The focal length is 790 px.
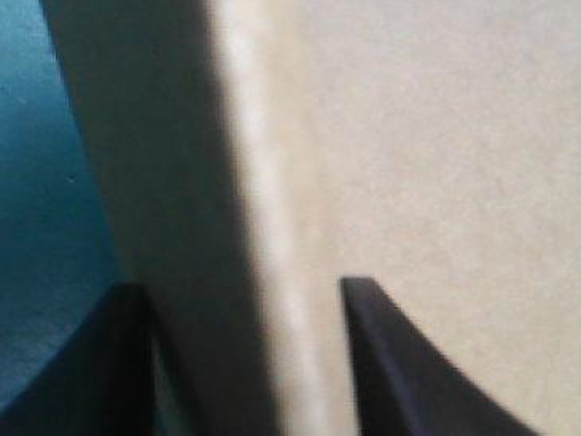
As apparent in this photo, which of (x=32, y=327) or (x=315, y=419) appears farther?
(x=32, y=327)

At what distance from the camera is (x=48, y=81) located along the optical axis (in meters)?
0.273

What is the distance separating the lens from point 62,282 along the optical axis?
0.282m

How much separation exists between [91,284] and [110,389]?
0.204m

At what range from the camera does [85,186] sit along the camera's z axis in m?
0.282

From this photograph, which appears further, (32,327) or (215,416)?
(32,327)

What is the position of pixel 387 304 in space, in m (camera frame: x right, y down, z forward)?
(0.013, 0.011, 0.109)

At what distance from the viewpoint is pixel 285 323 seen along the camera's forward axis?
0.080 metres

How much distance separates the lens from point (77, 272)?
0.928ft

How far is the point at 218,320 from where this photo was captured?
0.301 ft

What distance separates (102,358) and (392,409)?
0.033 m

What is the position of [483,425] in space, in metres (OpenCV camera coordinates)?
(0.019, 0.020, 0.081)

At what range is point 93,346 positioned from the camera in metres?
0.096

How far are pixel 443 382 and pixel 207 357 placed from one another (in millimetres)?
29

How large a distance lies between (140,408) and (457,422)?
0.043m

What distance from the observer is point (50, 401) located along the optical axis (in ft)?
0.278

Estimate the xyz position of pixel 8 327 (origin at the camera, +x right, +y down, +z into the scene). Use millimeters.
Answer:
(-99, 38, 277)

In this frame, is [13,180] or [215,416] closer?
[215,416]

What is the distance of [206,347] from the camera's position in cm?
9.9

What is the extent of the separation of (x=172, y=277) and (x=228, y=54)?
0.041 metres

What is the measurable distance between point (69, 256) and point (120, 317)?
187 mm
